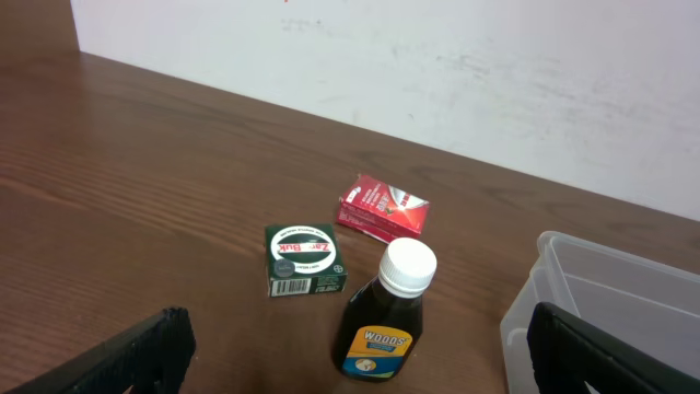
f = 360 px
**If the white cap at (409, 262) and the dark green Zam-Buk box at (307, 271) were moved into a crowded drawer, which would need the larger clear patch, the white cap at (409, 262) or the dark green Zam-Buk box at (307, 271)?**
the dark green Zam-Buk box

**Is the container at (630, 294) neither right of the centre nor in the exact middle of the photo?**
no

